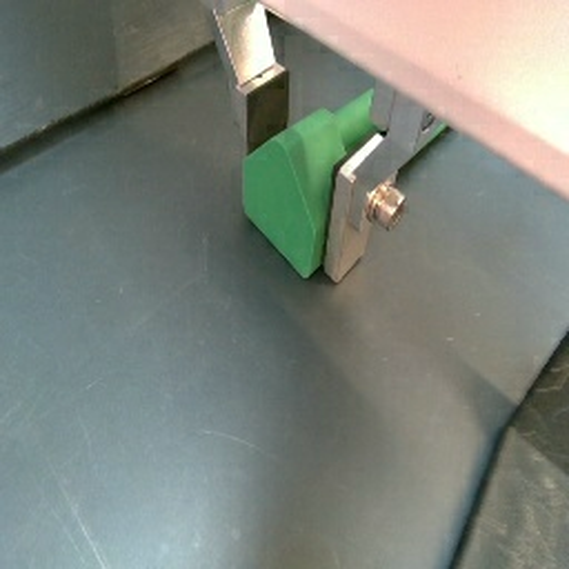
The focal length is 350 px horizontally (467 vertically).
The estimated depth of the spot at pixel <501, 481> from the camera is 100 millimetres.
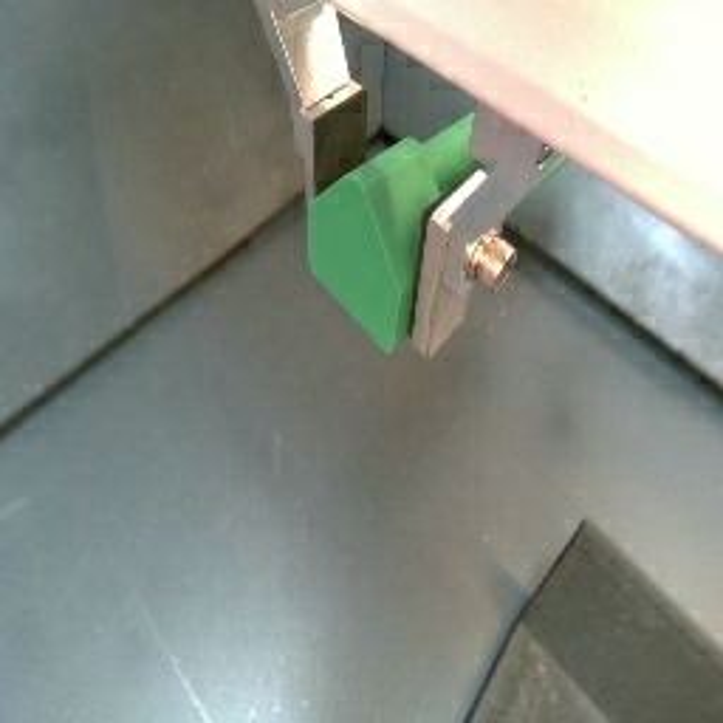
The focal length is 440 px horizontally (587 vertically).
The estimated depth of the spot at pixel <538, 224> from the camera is 268 millimetres.
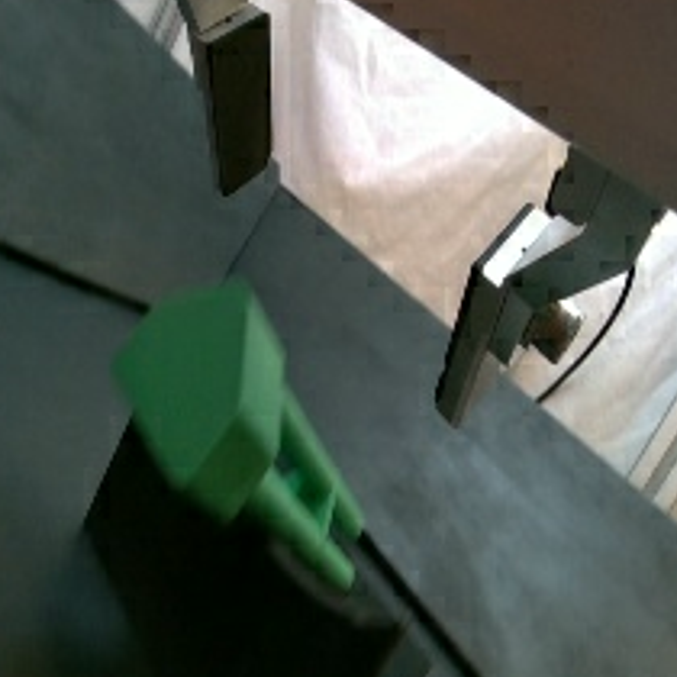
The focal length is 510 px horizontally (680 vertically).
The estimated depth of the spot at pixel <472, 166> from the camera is 626 millimetres.
